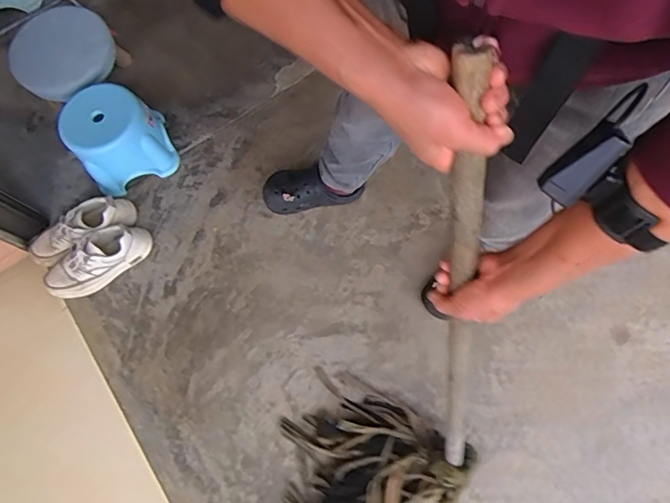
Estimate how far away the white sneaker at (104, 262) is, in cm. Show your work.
Edge pixels: (49, 293), (145, 228)
True span across the view: about 28.6 cm
Span in pixels = sqrt((145 - 49)^2 + (293 - 228)^2) = 116 px
Focal length: about 480 px
Depth = focal length * true span / span in pixels = 480 * 28.6 / 116 = 118.3 cm
